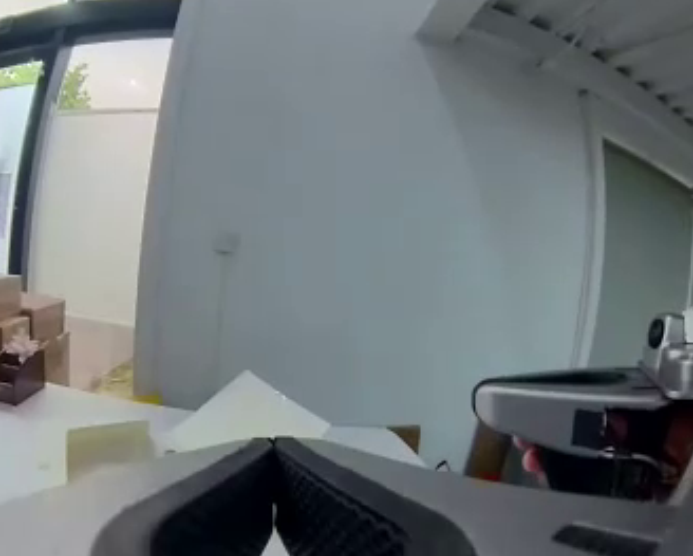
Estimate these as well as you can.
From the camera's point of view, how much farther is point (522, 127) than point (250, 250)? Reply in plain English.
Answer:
It's 0.28 metres deeper.
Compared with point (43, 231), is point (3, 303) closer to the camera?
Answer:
yes
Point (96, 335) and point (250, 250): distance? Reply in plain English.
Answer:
1.13 metres or so.
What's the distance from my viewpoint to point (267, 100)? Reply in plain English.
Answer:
Maybe 1.28 metres.
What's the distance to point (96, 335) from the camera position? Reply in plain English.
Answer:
Estimated at 1.45 metres.
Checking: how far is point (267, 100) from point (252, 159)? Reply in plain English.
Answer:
Straight line: 0.29 metres.
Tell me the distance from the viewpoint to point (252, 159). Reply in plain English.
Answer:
I'd say 1.27 metres.
